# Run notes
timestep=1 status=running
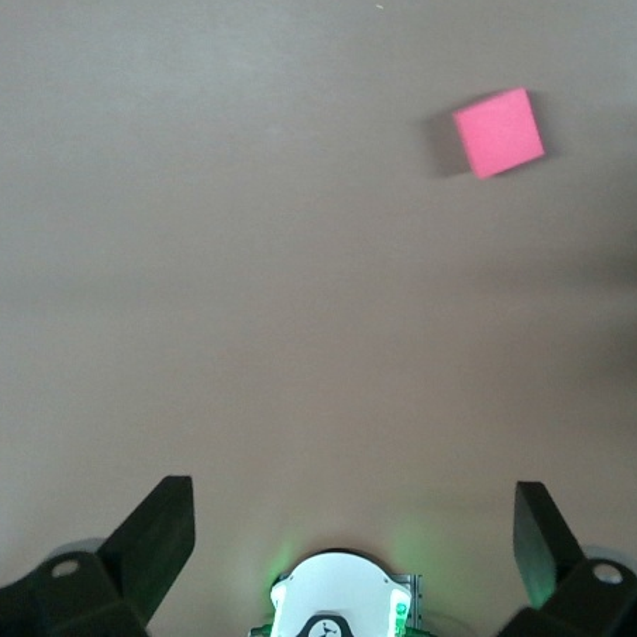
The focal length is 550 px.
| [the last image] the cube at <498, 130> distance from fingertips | 39 cm |
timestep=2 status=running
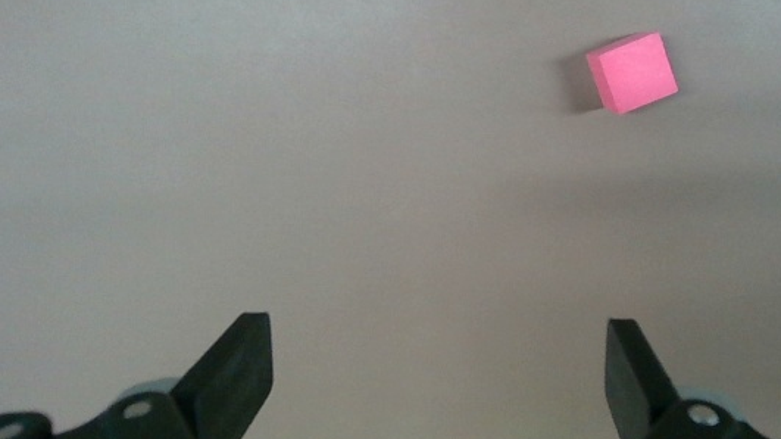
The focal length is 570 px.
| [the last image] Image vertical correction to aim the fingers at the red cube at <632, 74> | up |
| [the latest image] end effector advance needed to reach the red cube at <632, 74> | 37 cm |
